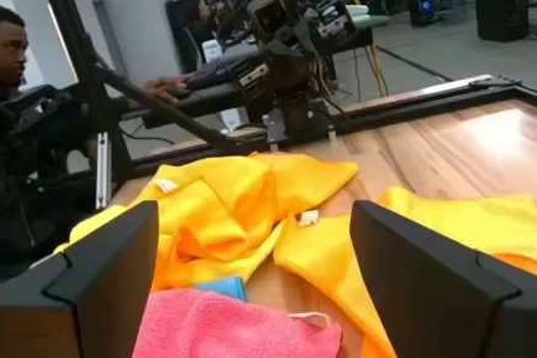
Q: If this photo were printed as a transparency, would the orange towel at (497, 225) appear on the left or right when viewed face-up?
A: right
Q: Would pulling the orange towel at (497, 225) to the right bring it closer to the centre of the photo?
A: no
